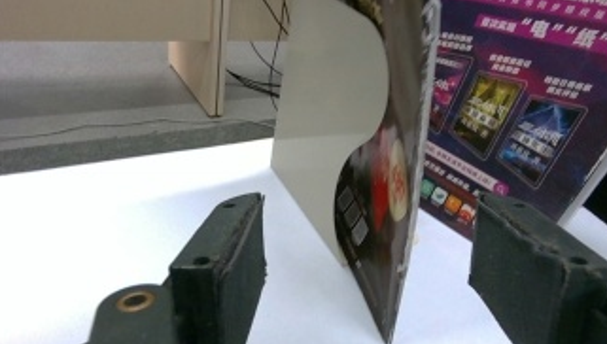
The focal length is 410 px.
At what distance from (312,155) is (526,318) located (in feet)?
0.832

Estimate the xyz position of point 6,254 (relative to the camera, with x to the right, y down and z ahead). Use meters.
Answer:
(-0.189, 0.053, 0.274)

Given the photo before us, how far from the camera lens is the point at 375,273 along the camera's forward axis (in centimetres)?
27.4

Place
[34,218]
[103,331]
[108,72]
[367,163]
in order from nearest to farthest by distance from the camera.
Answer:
[103,331] < [367,163] < [34,218] < [108,72]

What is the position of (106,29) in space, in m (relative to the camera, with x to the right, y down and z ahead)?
(-0.621, -0.452, 1.376)

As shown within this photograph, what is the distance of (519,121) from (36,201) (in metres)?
0.372

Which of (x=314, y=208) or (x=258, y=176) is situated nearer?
(x=314, y=208)

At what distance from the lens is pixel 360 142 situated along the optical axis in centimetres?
26.2

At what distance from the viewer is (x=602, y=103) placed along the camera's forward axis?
27.2 centimetres

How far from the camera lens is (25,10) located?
4.076 feet

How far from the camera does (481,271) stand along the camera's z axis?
9.8 cm

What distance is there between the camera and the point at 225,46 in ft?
5.327

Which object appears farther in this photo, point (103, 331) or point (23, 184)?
point (23, 184)

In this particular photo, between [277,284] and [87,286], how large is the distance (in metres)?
0.118

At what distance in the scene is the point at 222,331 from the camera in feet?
0.238

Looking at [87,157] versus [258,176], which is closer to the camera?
[258,176]

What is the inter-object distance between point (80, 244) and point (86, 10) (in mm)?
1263

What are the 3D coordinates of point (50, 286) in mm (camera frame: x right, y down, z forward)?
(-154, 70, 259)

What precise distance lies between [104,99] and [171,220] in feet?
5.342

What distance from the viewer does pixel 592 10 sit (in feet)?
0.881

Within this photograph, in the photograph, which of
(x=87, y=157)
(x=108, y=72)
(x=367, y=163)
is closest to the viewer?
(x=367, y=163)

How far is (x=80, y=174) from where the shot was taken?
349 mm

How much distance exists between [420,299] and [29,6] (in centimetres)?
139.3
